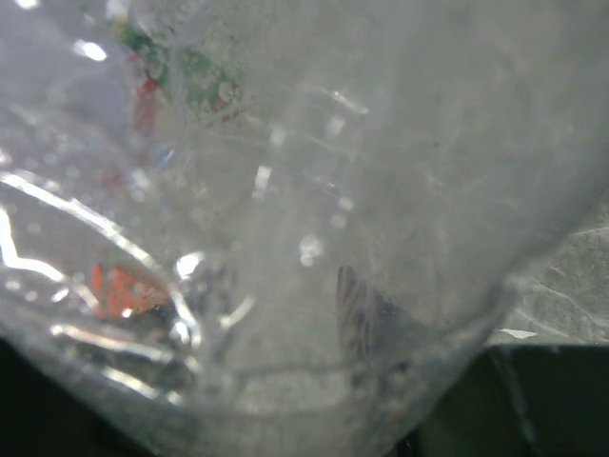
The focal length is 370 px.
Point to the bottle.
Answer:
(314, 189)

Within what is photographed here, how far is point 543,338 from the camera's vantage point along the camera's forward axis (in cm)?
29.5

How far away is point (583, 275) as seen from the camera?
29.0 centimetres

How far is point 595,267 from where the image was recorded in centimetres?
28.7

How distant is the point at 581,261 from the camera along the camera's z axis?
29.2 cm

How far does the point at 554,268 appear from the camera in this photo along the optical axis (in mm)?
300

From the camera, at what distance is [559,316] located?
0.293 meters

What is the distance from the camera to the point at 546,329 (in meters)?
0.296
